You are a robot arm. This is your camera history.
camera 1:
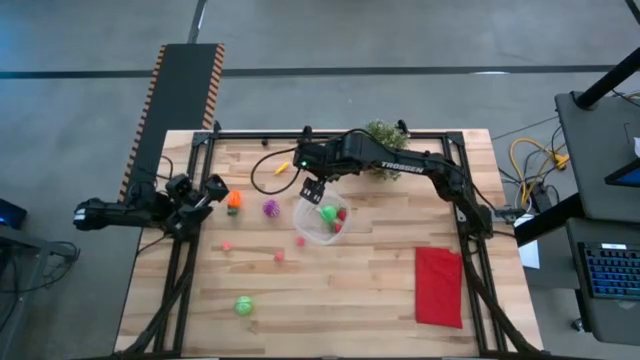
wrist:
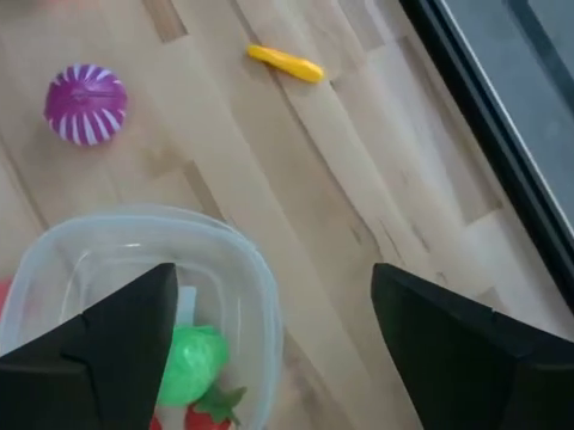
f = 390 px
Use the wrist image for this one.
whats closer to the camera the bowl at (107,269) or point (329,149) The bowl at (107,269) is closest.
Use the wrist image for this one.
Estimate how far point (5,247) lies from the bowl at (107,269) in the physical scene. Close to 7 centimetres.
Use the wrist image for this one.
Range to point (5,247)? Depth: 26 centimetres.
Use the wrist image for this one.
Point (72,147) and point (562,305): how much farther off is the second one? About 8 centimetres.
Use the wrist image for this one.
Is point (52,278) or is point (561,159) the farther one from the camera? My answer is point (561,159).
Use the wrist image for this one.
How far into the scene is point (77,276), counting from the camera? That's 27 centimetres.
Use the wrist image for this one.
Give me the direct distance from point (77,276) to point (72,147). I'd say 10 centimetres.
